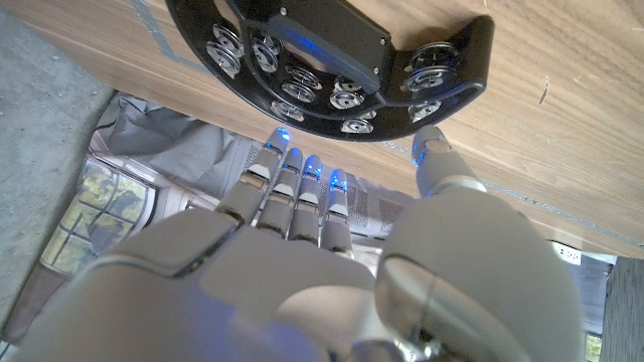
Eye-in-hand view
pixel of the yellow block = Not found.
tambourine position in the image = [332, 60]
